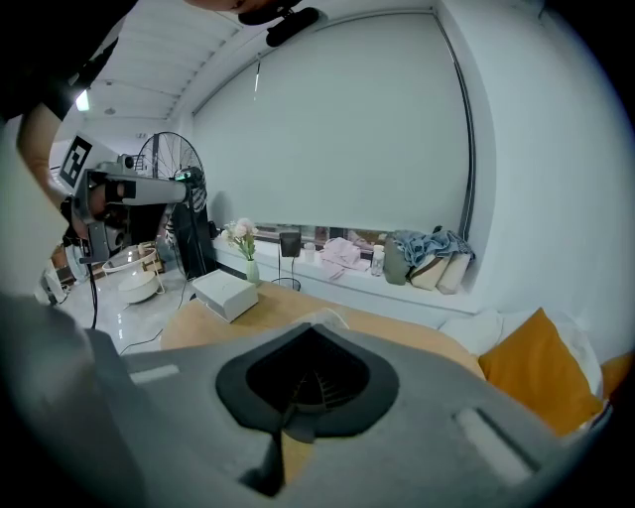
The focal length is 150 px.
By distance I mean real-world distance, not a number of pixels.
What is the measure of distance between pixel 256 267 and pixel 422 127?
50.71 inches

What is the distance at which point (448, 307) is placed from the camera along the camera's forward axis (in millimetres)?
678

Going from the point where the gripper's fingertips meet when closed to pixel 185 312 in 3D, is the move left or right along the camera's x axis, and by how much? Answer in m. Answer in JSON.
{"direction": "left", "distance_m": 0.485}

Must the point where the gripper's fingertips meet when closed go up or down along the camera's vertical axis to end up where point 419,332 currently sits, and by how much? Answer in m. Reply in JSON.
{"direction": "down", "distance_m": 0.201}

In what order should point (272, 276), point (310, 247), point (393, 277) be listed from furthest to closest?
point (272, 276) > point (310, 247) > point (393, 277)

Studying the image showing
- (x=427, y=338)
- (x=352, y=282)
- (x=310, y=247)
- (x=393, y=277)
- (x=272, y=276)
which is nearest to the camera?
(x=427, y=338)

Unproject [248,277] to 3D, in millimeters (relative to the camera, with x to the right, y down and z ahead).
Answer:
(-300, 115, 620)

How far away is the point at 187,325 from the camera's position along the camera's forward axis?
1.215ft

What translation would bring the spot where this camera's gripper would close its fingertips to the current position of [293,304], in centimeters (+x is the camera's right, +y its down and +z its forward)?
(-8.0, 14.4, 42.9)

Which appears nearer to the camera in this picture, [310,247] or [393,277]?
[393,277]

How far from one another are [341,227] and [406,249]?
20.32 inches

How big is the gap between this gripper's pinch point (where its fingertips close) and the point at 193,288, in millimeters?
613

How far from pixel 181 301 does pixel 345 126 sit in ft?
6.659

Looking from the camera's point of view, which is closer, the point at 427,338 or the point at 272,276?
the point at 427,338

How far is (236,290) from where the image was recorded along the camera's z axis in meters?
0.467

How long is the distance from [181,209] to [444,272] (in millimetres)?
2155

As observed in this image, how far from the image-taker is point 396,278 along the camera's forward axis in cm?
79.9

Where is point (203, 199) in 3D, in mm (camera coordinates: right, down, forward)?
(-1256, -575, 1385)

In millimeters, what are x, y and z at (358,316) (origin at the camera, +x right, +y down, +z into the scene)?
(144, 221, 474)

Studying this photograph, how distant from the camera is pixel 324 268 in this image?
100.1 cm

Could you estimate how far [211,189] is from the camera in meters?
1.703

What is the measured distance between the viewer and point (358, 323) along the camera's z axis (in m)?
0.439

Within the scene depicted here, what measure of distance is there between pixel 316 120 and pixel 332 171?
0.444 meters

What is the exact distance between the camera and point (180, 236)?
4.026ft

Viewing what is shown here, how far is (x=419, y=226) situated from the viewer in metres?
0.899

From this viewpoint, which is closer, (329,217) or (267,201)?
(329,217)

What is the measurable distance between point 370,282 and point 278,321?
62.5 cm
